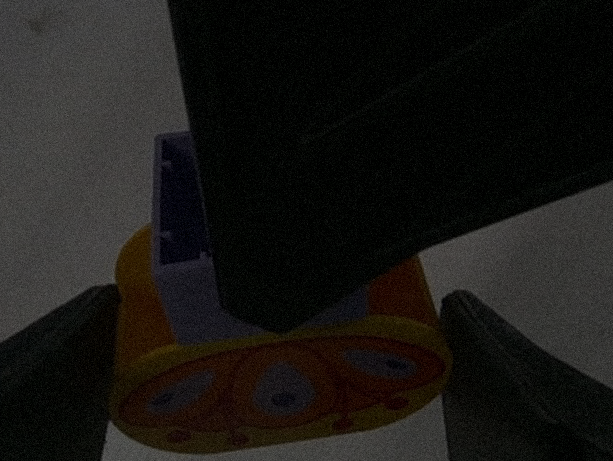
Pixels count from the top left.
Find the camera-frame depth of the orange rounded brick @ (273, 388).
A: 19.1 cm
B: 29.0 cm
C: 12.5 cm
C: 12.5 cm

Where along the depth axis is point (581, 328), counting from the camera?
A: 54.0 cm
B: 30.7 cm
B: 30.7 cm

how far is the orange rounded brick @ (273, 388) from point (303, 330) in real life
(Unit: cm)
1.6 cm

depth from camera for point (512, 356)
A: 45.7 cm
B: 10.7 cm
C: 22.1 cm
B: 10.7 cm

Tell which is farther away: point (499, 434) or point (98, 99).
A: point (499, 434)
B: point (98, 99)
B: point (98, 99)

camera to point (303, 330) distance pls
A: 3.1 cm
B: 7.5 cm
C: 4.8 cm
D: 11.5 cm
D: 11.5 cm

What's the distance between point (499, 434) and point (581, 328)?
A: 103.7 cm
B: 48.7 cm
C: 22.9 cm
C: 22.9 cm

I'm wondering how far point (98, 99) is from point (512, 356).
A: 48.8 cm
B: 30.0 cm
B: 30.0 cm

